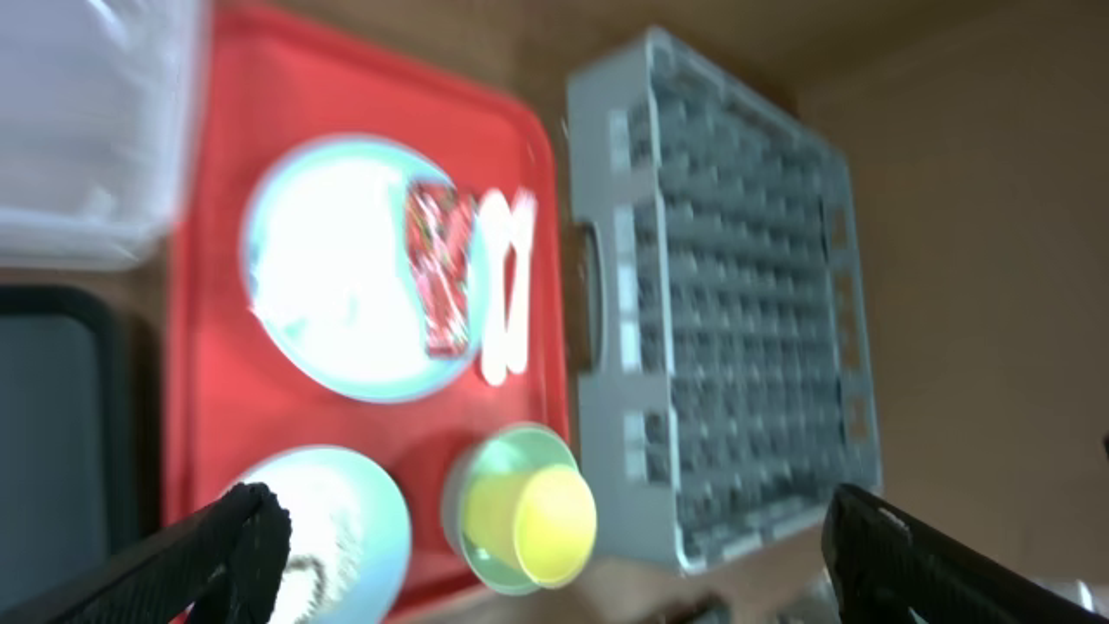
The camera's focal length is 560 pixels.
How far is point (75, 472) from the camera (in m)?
0.283
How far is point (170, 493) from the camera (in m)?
0.303
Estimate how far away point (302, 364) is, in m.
0.353
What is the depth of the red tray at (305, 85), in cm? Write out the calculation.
True size ≈ 29.8 cm
Opposite edges: (171, 281), (562, 353)
Size in pixels = √((562 - 171)² + (353 - 281)²) = 398 px
Depth = focal length × true size / size in pixels = 560 × 29.8 / 398 = 41.9 cm
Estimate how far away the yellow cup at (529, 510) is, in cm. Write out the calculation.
True size ≈ 7.2 cm
Opposite edges: (529, 474), (529, 578)
Size in pixels = 578 - 474 = 104 px
Depth = focal length × true size / size in pixels = 560 × 7.2 / 104 = 38.8 cm
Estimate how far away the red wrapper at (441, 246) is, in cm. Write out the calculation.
True size ≈ 13.1 cm
Opposite edges: (441, 184), (441, 356)
Size in pixels = 356 - 184 = 172 px
Depth = focal length × true size / size in pixels = 560 × 13.1 / 172 = 42.7 cm
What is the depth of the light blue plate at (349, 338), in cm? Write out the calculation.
True size ≈ 18.4 cm
Opposite edges: (365, 136), (365, 399)
Size in pixels = 399 - 136 = 263 px
Depth = focal length × true size / size in pixels = 560 × 18.4 / 263 = 39.2 cm
